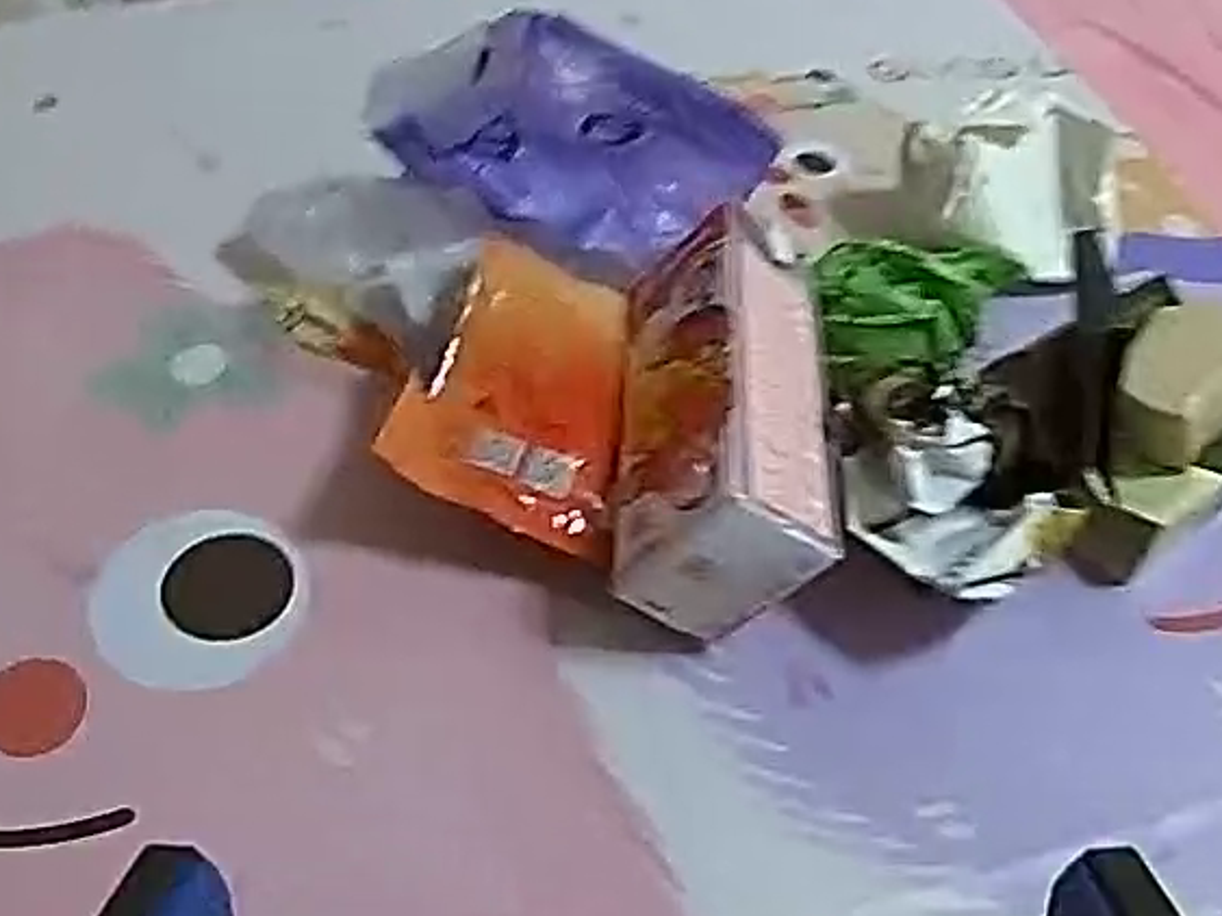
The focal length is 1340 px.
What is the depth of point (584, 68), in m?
0.459
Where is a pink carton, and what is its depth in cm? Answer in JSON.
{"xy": [732, 448], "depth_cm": 34.6}
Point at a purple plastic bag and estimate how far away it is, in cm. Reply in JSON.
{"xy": [561, 116], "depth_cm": 47.9}
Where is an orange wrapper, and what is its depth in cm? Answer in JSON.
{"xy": [511, 387], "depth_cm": 40.2}
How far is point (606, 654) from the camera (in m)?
0.379
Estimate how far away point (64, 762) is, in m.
0.342
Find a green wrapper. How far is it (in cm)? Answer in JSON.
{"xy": [895, 298], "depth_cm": 43.5}
